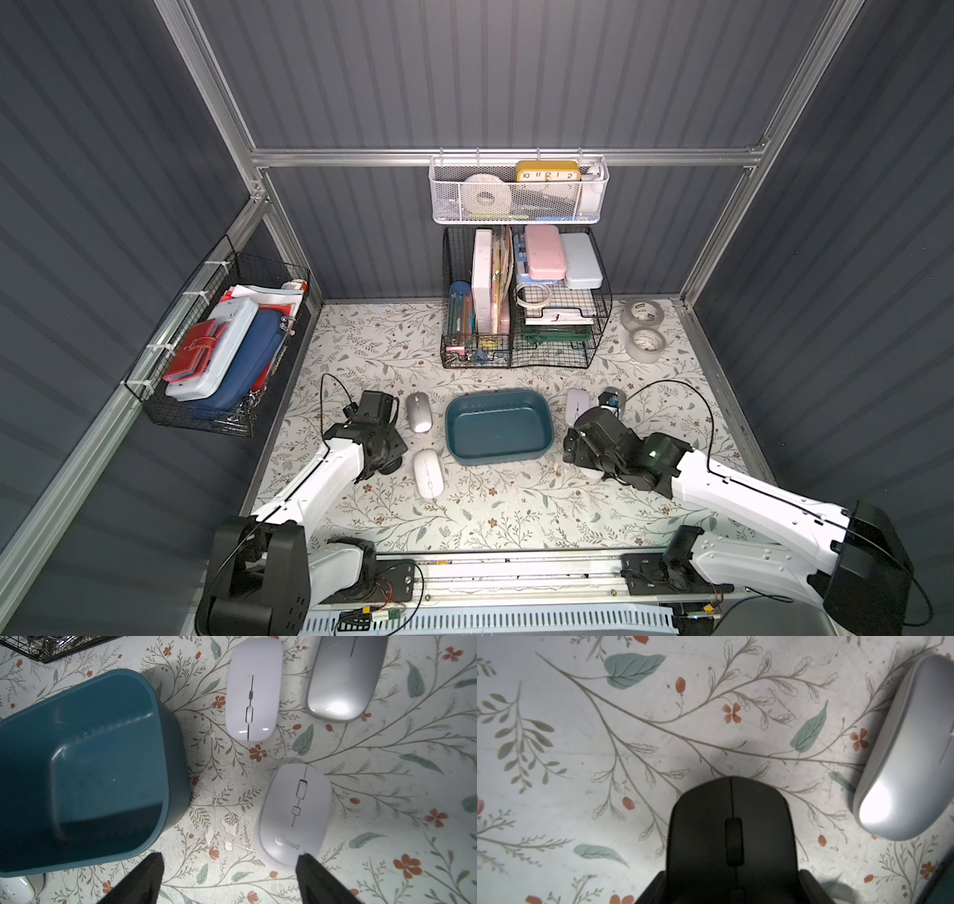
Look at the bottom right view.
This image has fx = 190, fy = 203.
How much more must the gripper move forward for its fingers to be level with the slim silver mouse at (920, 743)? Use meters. 0.043 m
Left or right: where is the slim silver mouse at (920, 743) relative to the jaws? right
